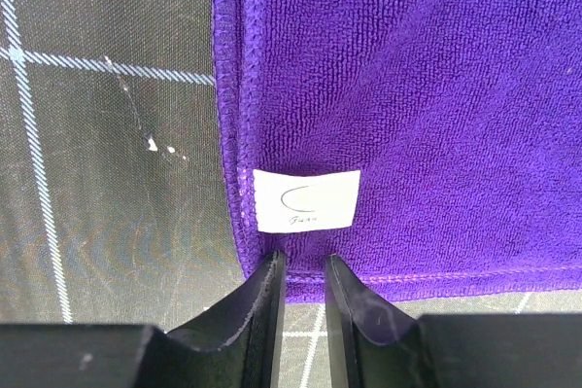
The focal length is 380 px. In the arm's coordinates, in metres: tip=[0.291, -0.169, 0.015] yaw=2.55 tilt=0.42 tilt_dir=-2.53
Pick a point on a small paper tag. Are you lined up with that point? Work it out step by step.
Small paper tag: at (290, 203)
Going straight down, the gripper lands at: (302, 262)
Error right in the image ≈ -0.005 m
Error up in the image ≈ 0.027 m
Image right, in the arm's axes = (cos(yaw), sin(yaw)) = (cos(2.55), sin(2.55)) = (-0.830, 0.558)
Image up, in the arm's axes = (-sin(yaw), cos(yaw)) = (-0.558, -0.830)
Move = error right × image right + error up × image up = -0.005 × (-0.830, 0.558) + 0.027 × (-0.558, -0.830) = (-0.011, -0.025) m
Goal = tip + move = (0.291, -0.169) + (-0.011, -0.025) = (0.280, -0.194) m
Length of the move = √((-0.011)² + (-0.025)²) = 0.027 m
Lined up (within 0.02 m)? 0.027 ≥ 0.02, so no
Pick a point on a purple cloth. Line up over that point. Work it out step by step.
Purple cloth: at (469, 98)
Going straight down, the gripper lands at: (302, 262)
Error right in the image ≈ 0.056 m
Error up in the image ≈ 0.062 m
Image right, in the arm's axes = (cos(yaw), sin(yaw)) = (cos(2.55), sin(2.55)) = (-0.830, 0.558)
Image up, in the arm's axes = (-sin(yaw), cos(yaw)) = (-0.558, -0.830)
Move = error right × image right + error up × image up = 0.056 × (-0.830, 0.558) + 0.062 × (-0.558, -0.830) = (-0.081, -0.020) m
Goal = tip + move = (0.291, -0.169) + (-0.081, -0.020) = (0.210, -0.189) m
Length of the move = √((-0.081)² + (-0.020)²) = 0.083 m
Lined up before the move (within 0.02 m)? 0.083 ≥ 0.02, so no
